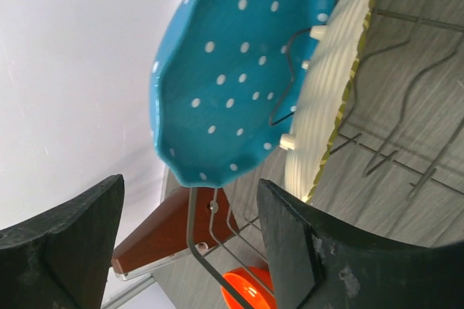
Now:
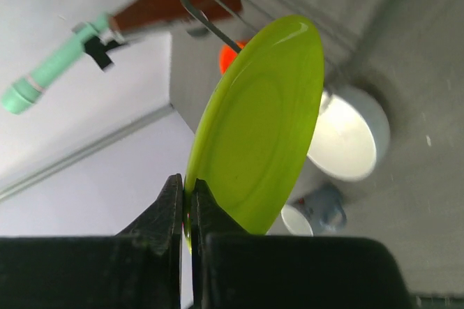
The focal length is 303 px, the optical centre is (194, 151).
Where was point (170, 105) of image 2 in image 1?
[152, 276]
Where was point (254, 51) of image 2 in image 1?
moved
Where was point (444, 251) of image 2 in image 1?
out of view
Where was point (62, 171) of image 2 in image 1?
out of view
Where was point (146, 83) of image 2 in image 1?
hidden
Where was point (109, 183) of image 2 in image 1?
out of view
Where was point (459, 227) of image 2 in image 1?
out of view
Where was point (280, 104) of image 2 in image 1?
out of view
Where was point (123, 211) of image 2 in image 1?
out of view
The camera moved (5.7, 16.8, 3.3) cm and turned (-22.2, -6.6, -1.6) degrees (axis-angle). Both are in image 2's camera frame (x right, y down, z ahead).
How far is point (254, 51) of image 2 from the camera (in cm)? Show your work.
Same point in image 1: it moved, so can't triangulate
Estimated depth ≈ 14.0 cm
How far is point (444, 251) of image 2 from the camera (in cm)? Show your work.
Same point in image 1: out of view, so can't triangulate
Estimated depth ≈ 38.7 cm
